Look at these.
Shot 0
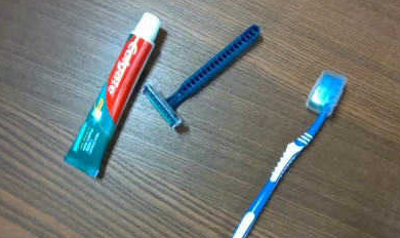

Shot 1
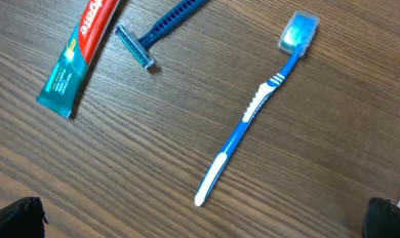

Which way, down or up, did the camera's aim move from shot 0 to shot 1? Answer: Down.
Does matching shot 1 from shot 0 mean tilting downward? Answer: Yes.
